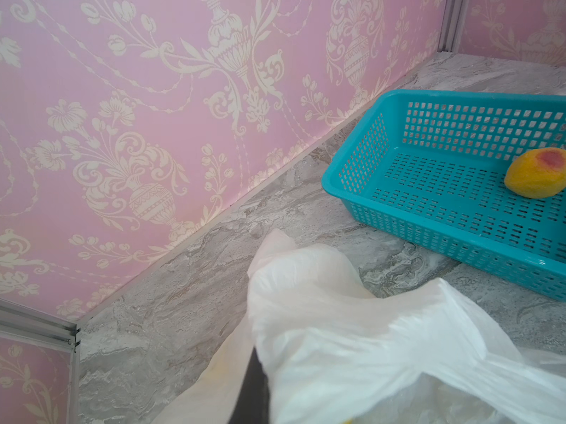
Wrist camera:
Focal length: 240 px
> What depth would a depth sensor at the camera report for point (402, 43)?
645 mm
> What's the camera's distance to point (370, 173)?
490 mm
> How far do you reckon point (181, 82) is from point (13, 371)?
566 mm
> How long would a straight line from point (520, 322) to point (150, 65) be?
612 mm
